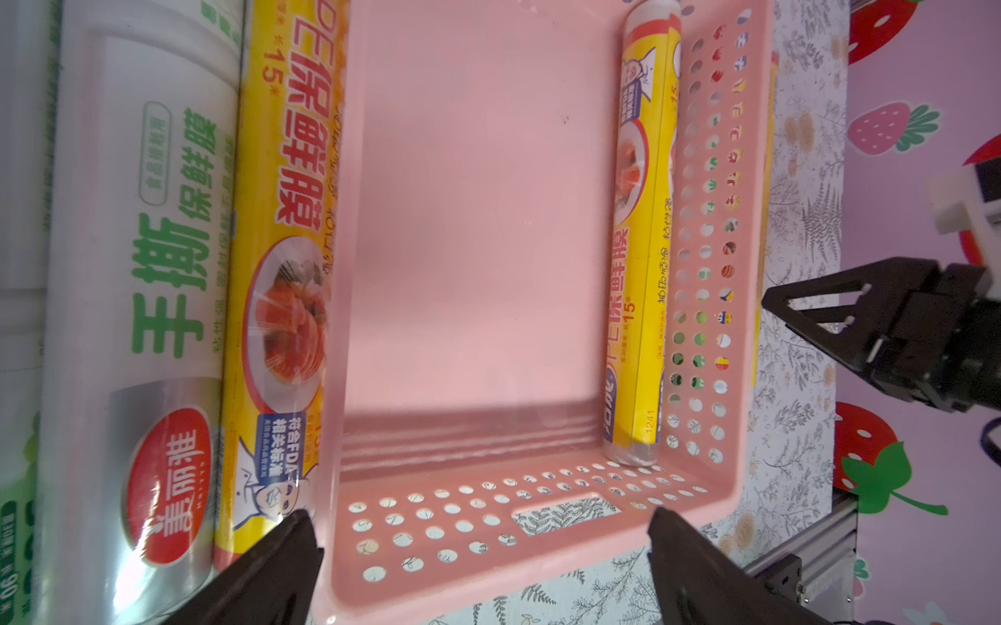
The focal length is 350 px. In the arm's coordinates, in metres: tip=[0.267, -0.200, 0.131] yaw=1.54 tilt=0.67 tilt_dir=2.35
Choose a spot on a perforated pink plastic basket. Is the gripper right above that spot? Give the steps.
Perforated pink plastic basket: pixel (485, 83)
Going straight down, the gripper lands at: (390, 416)
Offset right in the image ≈ 0.058 m
Offset up in the image ≈ 0.192 m
Image right, in the arm's axes = (cos(yaw), sin(yaw)) = (cos(1.54), sin(1.54)) = (0.031, 1.000)
Image up, in the arm's axes = (-sin(yaw), cos(yaw)) = (-1.000, 0.031)
Move = offset right × image right + offset up × image up = 0.058 × (0.031, 1.000) + 0.192 × (-1.000, 0.031) = (-0.190, 0.064) m
Target = tip + move = (0.267, -0.200) + (-0.190, 0.064) = (0.077, -0.136) m
Length of the move = √((-0.190)² + 0.064²) = 0.200 m
Lined up (within 0.02 m)? 0.200 ≥ 0.02, so no
